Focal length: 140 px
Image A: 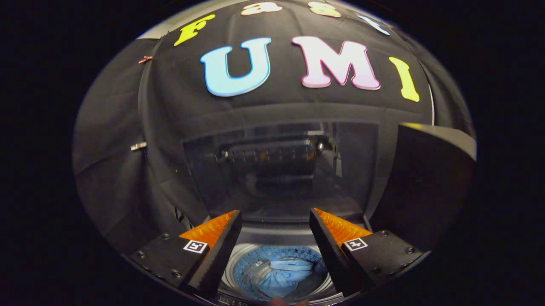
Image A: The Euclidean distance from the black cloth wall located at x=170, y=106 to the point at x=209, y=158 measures 40.7 centimeters.
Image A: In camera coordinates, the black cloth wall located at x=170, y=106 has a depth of 51.6 centimeters.
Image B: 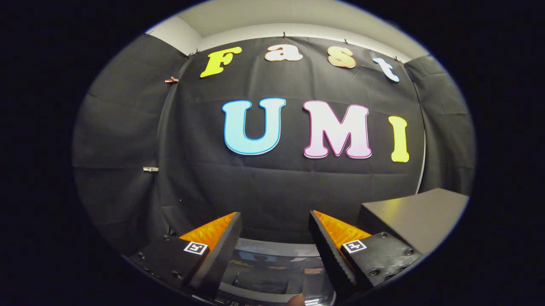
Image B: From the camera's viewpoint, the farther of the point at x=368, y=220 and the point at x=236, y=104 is the point at x=236, y=104.
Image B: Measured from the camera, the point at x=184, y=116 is 70.8 centimeters away.
